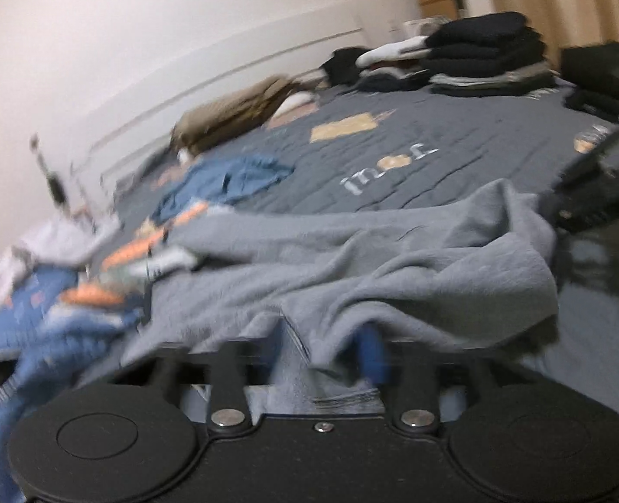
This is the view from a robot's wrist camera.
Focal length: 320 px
In this picture, how far from the camera is the spot at (254,292)? Tell me briefly.
Roughly 30.4 cm.
I'd like to know the distance between the spot at (510,4) and the dark quilted bed at (445,164). Tell me briefly.
Estimated: 160.8 cm.
Report the depth value at the spot at (240,109). Tell me briefly.
Close to 133.1 cm.
How far from the camera would you say the dark quilted bed at (445,164) is? Tell me briefly.
Somewhere near 48.4 cm.
how far apart the spot at (240,109) and the spot at (215,267)
Tell me briefly.
~110.8 cm
How far away does the spot at (197,244) sit from the point where this was shot? Tell me briefly.
Roughly 46.3 cm.
